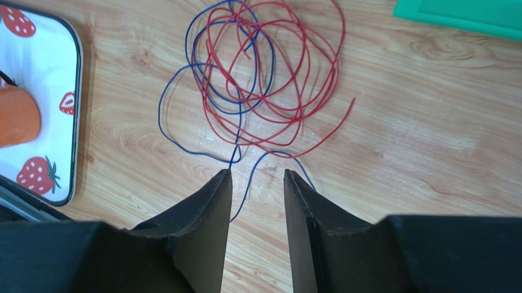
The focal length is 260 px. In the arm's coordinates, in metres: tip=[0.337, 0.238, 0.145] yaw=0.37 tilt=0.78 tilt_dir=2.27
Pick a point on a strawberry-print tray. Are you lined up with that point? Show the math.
Strawberry-print tray: pixel (40, 46)
Spot straight below the gripper: (297, 144)
Error right in the picture ≈ -0.347 m
Error up in the picture ≈ 0.124 m
Picture right, in the arm's axes = (cos(yaw), sin(yaw)) = (cos(0.37), sin(0.37)) = (0.932, 0.362)
Picture up, in the arm's axes = (-sin(yaw), cos(yaw)) = (-0.362, 0.932)
Move = error right × picture right + error up × picture up = -0.347 × (0.932, 0.362) + 0.124 × (-0.362, 0.932) = (-0.368, -0.010) m
Goal = tip + move = (0.337, 0.238) + (-0.368, -0.010) = (-0.031, 0.228) m
Length of the move = √((-0.368)² + (-0.010)²) = 0.368 m
Lined up (within 0.02 m)? 0.368 ≥ 0.02, so no
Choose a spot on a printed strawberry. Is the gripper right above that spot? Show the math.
Printed strawberry: pixel (37, 177)
Spot straight below the gripper: (297, 144)
Error right in the picture ≈ -0.406 m
Error up in the picture ≈ -0.067 m
Picture right, in the arm's axes = (cos(yaw), sin(yaw)) = (cos(0.37), sin(0.37)) = (0.932, 0.362)
Picture up, in the arm's axes = (-sin(yaw), cos(yaw)) = (-0.362, 0.932)
Move = error right × picture right + error up × picture up = -0.406 × (0.932, 0.362) + (-0.067) × (-0.362, 0.932) = (-0.354, -0.209) m
Goal = tip + move = (0.337, 0.238) + (-0.354, -0.209) = (-0.017, 0.029) m
Length of the move = √((-0.354)² + (-0.209)²) = 0.411 m
Lined up (within 0.02 m)? 0.411 ≥ 0.02, so no
